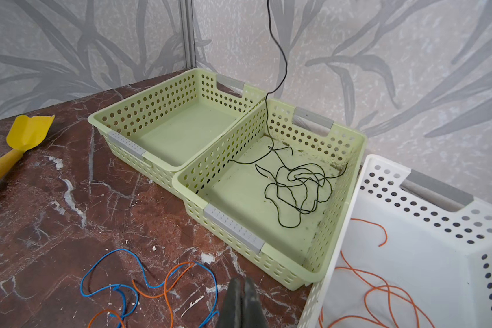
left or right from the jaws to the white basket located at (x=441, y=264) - Right
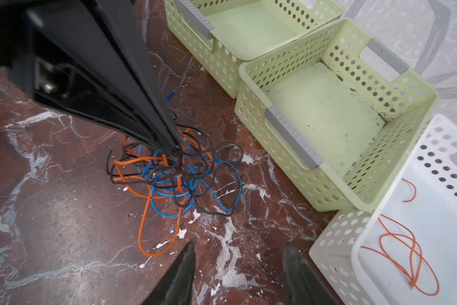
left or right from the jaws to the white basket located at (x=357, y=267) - Right
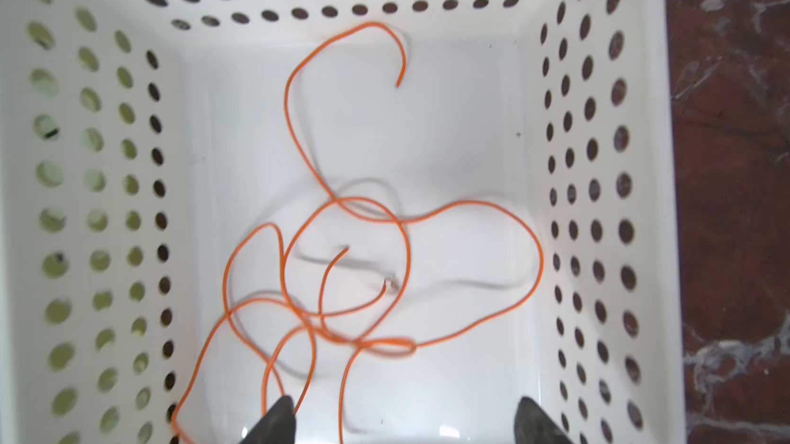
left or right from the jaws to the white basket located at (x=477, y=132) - Right
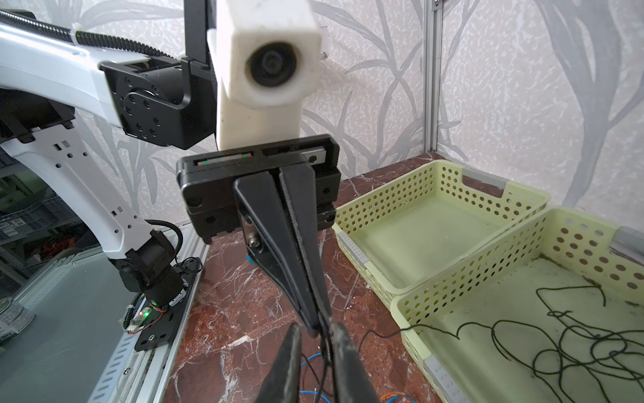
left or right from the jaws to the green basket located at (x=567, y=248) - Right
